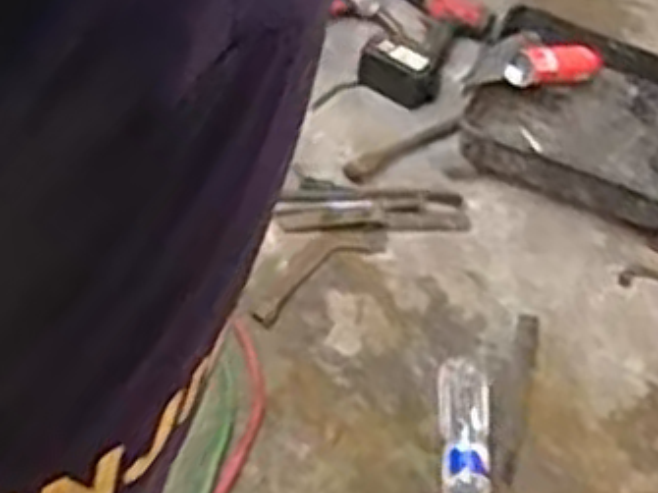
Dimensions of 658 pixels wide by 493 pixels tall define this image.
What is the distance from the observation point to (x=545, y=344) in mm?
1649

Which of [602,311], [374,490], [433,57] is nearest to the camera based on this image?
[374,490]

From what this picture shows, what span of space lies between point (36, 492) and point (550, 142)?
5.230 feet

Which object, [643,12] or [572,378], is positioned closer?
[572,378]

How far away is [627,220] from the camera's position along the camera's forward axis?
67.34 inches

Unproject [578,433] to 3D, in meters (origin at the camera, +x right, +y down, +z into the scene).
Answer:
(0.317, 0.236, 1.587)

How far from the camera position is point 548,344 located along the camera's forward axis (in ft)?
5.412

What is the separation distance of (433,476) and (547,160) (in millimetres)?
489

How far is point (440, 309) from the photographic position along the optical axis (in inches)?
65.87

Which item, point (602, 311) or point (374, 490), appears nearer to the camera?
point (374, 490)

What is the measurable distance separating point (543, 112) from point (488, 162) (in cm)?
11.9

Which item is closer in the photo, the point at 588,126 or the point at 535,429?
the point at 535,429

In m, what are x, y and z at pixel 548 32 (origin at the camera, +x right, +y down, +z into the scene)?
(0.342, -0.332, 1.900)

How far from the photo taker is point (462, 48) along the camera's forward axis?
1.929 m

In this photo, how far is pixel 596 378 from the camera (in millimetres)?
1637

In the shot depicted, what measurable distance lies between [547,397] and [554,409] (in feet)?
0.064

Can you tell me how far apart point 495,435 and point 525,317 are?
17.3 centimetres

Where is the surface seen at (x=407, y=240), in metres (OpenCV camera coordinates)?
(0.110, -0.009, 1.726)

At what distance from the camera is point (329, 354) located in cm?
162.5

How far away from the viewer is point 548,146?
5.777 feet

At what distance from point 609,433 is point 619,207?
0.317 m

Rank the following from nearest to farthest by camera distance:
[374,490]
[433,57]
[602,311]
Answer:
[374,490], [602,311], [433,57]

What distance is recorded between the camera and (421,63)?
72.88 inches
